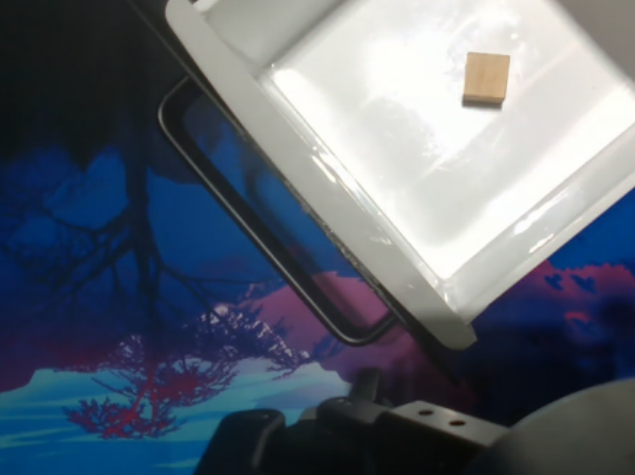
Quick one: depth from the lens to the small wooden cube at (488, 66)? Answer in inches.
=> Somewhere near 11.8 in.
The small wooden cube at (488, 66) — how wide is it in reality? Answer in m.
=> Close to 0.018 m.
